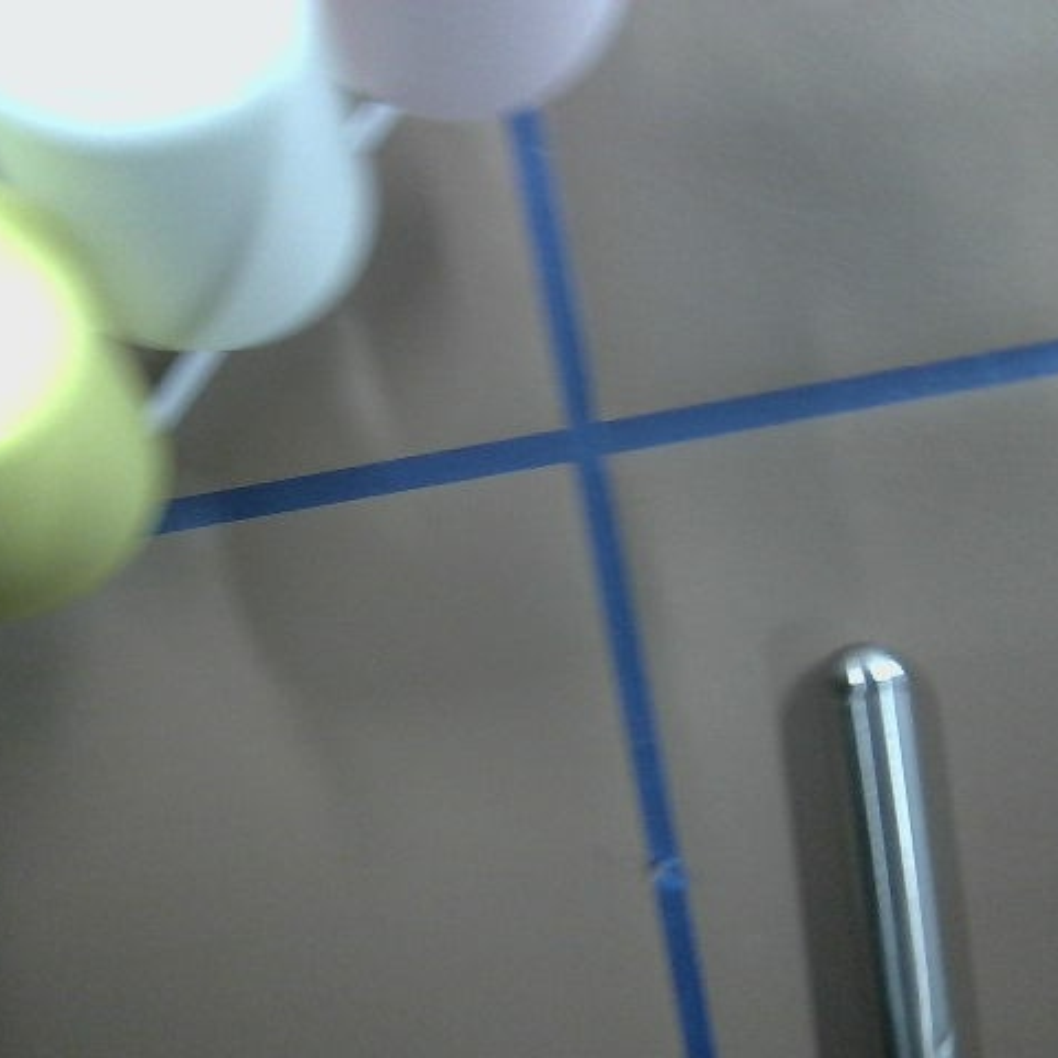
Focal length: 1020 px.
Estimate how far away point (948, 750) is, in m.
0.309
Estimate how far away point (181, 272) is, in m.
0.184
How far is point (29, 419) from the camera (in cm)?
16.1
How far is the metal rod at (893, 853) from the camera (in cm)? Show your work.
Actual size ≈ 1.8 cm
Opposite edges: (871, 857), (930, 848)
Apparent size = √((930 − 871)² + (857 − 848)²) = 60 px
Depth = focal length × actual size ÷ apparent size = 1020 × 1.8 ÷ 60 = 30.6 cm
